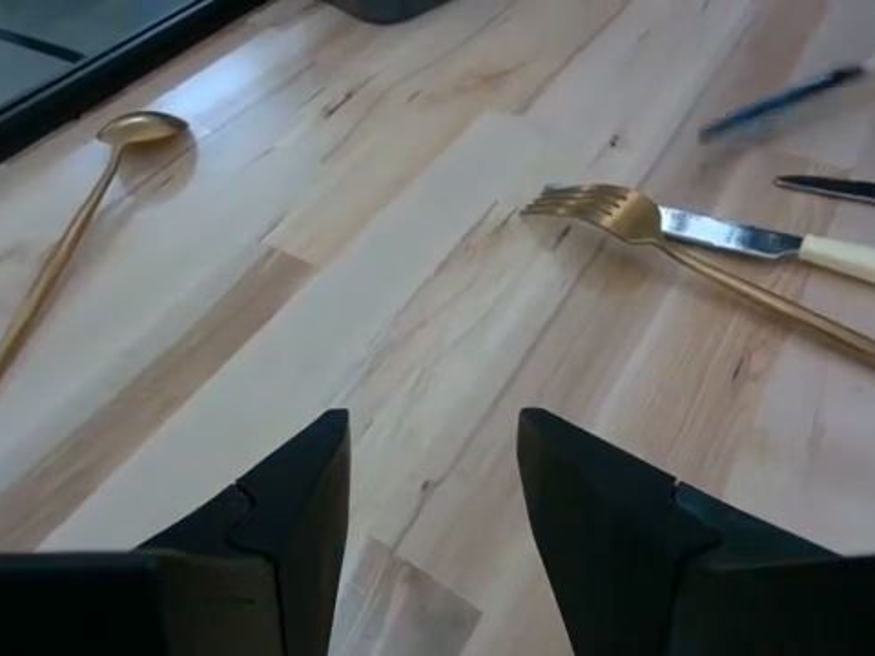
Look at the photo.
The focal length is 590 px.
Question: In this photo, which edge of the gold spoon seen at (133, 128) faces toward the gold fork seen at (607, 206): right or left?
1: left 2: right
Answer: 2: right

Question: To help someone find the gold fork seen at (607, 206), should I tell them to look right of the gold spoon seen at (133, 128) in the image?
1: no 2: yes
Answer: 2: yes

Question: Adding atmospheric haze in post, where far objects fade toward gray, which of the gold spoon seen at (133, 128) or the gold shaft seen at (872, 352) would keep more of its original color?
1: the gold spoon 2: the gold shaft
Answer: 2: the gold shaft

Question: If the photo were read like a map with north at the top, which of the gold spoon seen at (133, 128) or the gold shaft seen at (872, 352) would be further north?
1: the gold shaft 2: the gold spoon
Answer: 2: the gold spoon

Question: If the camera may only move in a straight line, which of the gold shaft seen at (872, 352) or the gold spoon seen at (133, 128) is the longer trip to bump?
1: the gold spoon 2: the gold shaft
Answer: 1: the gold spoon

Question: Suppose the gripper picks items starting from the bottom of the frame and working up. Which of the gold fork seen at (607, 206) or the gold shaft seen at (872, 352) does it pick first?
1: the gold shaft 2: the gold fork
Answer: 1: the gold shaft

